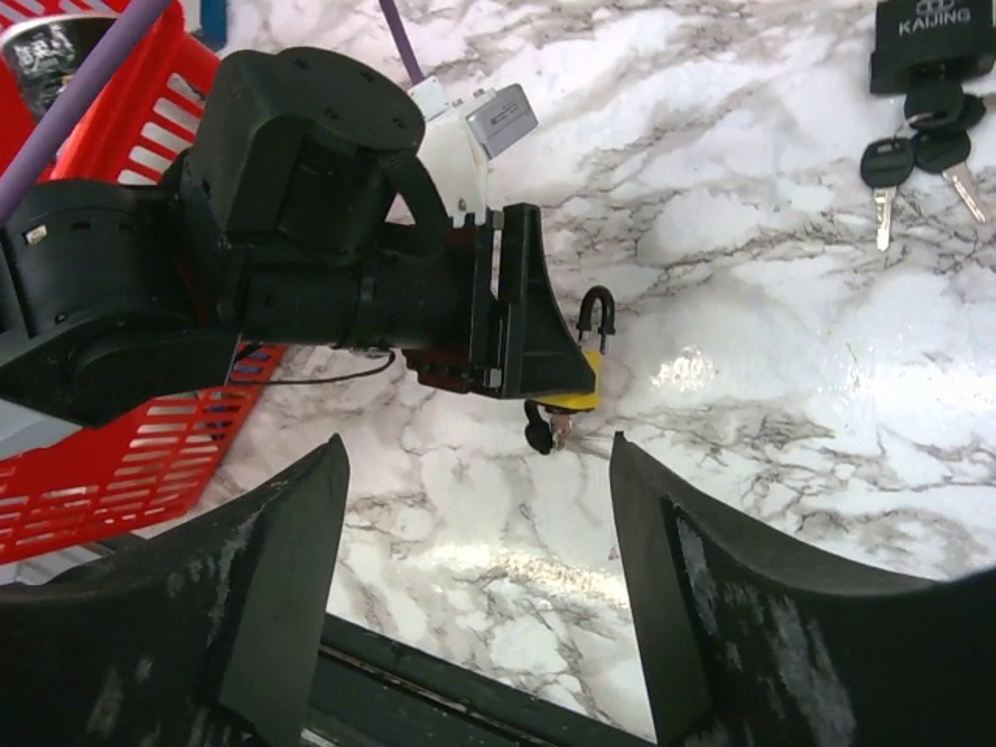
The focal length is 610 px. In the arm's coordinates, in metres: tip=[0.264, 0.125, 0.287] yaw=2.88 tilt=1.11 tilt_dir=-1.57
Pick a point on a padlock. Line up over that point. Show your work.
Padlock: pixel (587, 399)
Where the gripper would land: (696, 470)
Gap right in the picture ≈ -0.054 m
Gap up in the picture ≈ 0.044 m
Picture right, in the arm's axes = (cos(yaw), sin(yaw)) = (cos(2.88), sin(2.88)) = (-0.966, 0.259)
Picture up, in the arm's axes = (-sin(yaw), cos(yaw)) = (-0.259, -0.966)
Move = gap right × picture right + gap up × picture up = -0.054 × (-0.966, 0.259) + 0.044 × (-0.259, -0.966) = (0.041, -0.056) m
Target = tip + move = (0.264, 0.125) + (0.041, -0.056) = (0.305, 0.069) m
Length of the move = √(0.041² + (-0.056)²) = 0.069 m
Lined up to begin with (within 0.02 m)? 0.069 ≥ 0.02, so no
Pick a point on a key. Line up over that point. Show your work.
Key: pixel (540, 428)
Where the gripper would land: (696, 470)
Gap right in the picture ≈ -0.087 m
Gap up in the picture ≈ 0.028 m
Picture right, in the arm's axes = (cos(yaw), sin(yaw)) = (cos(2.88), sin(2.88)) = (-0.966, 0.259)
Picture up, in the arm's axes = (-sin(yaw), cos(yaw)) = (-0.259, -0.966)
Move = gap right × picture right + gap up × picture up = -0.087 × (-0.966, 0.259) + 0.028 × (-0.259, -0.966) = (0.077, -0.050) m
Target = tip + move = (0.264, 0.125) + (0.077, -0.050) = (0.341, 0.075) m
Length of the move = √(0.077² + (-0.050)²) = 0.092 m
Lined up to begin with (within 0.02 m)? 0.092 ≥ 0.02, so no
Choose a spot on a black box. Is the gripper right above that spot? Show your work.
Black box: pixel (932, 44)
Where the gripper would land: (696, 470)
Gap right in the picture ≈ 0.145 m
Gap up in the picture ≈ 0.222 m
Picture right, in the arm's axes = (cos(yaw), sin(yaw)) = (cos(2.88), sin(2.88)) = (-0.966, 0.259)
Picture up, in the arm's axes = (-sin(yaw), cos(yaw)) = (-0.259, -0.966)
Move = gap right × picture right + gap up × picture up = 0.145 × (-0.966, 0.259) + 0.222 × (-0.259, -0.966) = (-0.198, -0.177) m
Target = tip + move = (0.264, 0.125) + (-0.198, -0.177) = (0.066, -0.052) m
Length of the move = √((-0.198)² + (-0.177)²) = 0.266 m
Lined up (within 0.02 m)? 0.266 ≥ 0.02, so no
